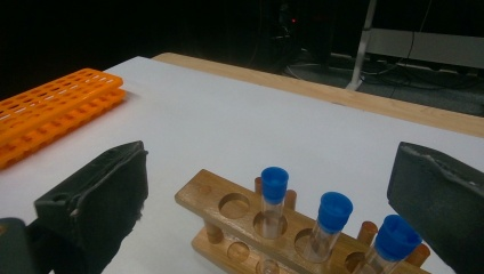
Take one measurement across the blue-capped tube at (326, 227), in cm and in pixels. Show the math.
Physical size: about 1.3 cm
Endpoints: (316, 223), (339, 234)
Size in pixels = sqrt((339 - 316)^2 + (234 - 223)^2) = 25 px
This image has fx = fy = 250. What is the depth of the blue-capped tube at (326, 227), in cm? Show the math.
Depth = focal length * physical size / size in pixels = 250 * 1.3 / 25 = 13.0 cm
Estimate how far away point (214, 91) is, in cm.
50.0
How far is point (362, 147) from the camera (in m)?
0.342
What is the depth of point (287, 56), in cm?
202.7
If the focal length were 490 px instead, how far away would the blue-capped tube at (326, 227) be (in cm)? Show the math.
Depth = focal length * physical size / size in pixels = 490 * 1.3 / 25 = 25.5 cm
